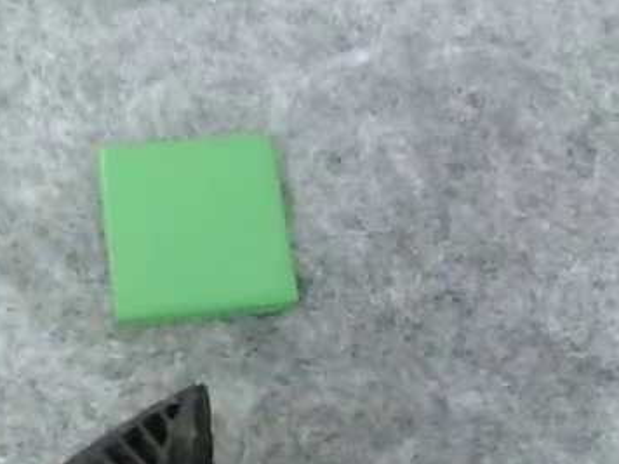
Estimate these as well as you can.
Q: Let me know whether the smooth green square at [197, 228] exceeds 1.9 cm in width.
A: Yes.
